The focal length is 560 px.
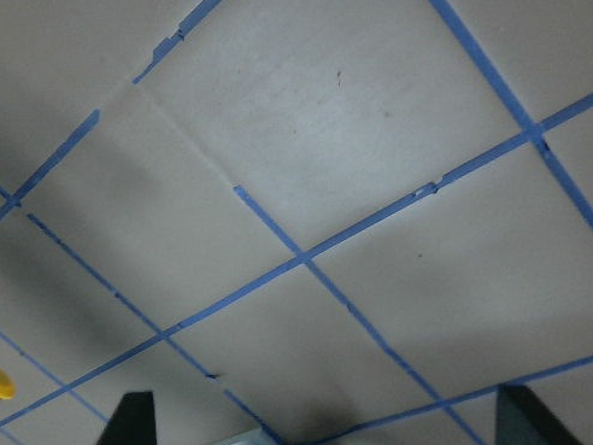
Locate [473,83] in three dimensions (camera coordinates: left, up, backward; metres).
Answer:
(-0.136, 0.107, -0.429)

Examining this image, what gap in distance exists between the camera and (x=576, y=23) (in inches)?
15.23

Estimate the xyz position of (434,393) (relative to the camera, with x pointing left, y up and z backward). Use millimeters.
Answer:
(-157, -194, -647)

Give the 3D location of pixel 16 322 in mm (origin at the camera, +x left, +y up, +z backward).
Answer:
(383, -137, -760)

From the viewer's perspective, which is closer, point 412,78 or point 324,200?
point 412,78

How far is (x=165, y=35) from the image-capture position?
46.2 cm

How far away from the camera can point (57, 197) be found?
0.602m

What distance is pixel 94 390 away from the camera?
0.812 meters

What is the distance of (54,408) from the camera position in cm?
87.0

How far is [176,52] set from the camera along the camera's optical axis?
46.9cm

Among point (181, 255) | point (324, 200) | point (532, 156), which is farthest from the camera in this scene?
point (181, 255)

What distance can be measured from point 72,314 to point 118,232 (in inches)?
6.95

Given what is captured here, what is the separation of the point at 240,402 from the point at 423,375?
0.250m

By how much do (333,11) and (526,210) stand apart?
0.772 ft

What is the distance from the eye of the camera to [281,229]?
0.557 meters

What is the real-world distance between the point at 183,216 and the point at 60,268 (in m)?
0.201

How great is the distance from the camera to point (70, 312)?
71.8 cm

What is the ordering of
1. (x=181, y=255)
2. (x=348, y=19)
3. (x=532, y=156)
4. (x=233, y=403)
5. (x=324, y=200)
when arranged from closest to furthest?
(x=348, y=19), (x=532, y=156), (x=324, y=200), (x=181, y=255), (x=233, y=403)

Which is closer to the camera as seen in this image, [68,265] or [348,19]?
[348,19]

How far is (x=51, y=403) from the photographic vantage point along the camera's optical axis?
86.6cm

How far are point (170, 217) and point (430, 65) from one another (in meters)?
0.305

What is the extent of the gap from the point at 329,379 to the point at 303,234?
21.5cm

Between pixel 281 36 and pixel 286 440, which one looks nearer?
pixel 281 36
